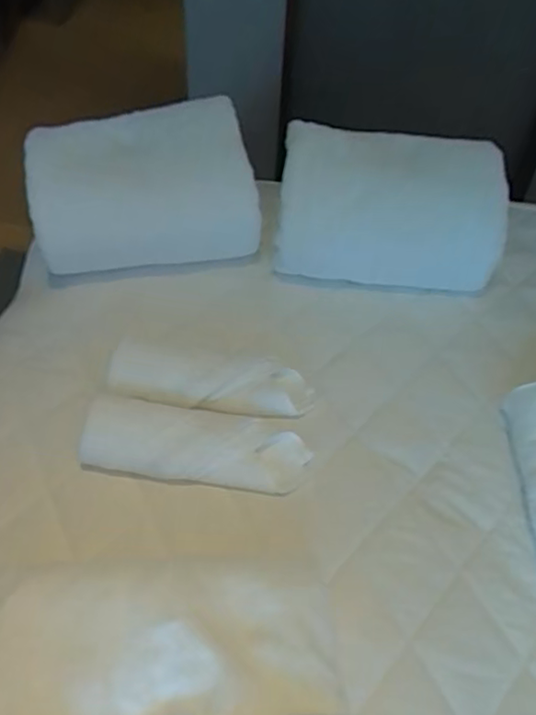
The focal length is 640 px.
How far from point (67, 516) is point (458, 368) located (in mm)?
473

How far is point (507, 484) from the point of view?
0.671 metres

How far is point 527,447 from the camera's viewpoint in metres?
0.651

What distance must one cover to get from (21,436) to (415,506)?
16.25 inches

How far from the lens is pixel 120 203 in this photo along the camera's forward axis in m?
0.791

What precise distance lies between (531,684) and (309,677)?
0.676 feet

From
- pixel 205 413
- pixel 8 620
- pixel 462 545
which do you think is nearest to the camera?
pixel 8 620

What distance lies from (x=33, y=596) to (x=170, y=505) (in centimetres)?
17.5

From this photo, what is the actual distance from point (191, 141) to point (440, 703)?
669mm

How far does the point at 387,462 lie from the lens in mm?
675

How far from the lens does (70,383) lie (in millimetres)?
712

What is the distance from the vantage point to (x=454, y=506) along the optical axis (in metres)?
0.650

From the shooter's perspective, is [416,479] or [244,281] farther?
[244,281]

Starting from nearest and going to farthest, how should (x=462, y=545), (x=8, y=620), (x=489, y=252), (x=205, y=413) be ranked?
(x=8, y=620) → (x=462, y=545) → (x=205, y=413) → (x=489, y=252)

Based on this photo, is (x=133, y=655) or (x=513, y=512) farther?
(x=513, y=512)

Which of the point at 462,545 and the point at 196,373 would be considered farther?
the point at 196,373

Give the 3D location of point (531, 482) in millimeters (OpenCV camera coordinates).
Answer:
(261, 123, 628)

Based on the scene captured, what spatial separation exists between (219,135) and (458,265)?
0.341m

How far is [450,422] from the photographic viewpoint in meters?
0.719

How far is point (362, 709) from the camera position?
506 mm

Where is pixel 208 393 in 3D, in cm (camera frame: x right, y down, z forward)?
(-6.4, 3.9, 68.9)

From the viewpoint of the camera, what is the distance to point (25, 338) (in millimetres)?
785

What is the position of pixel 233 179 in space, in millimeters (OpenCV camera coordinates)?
(-42, -220, 796)
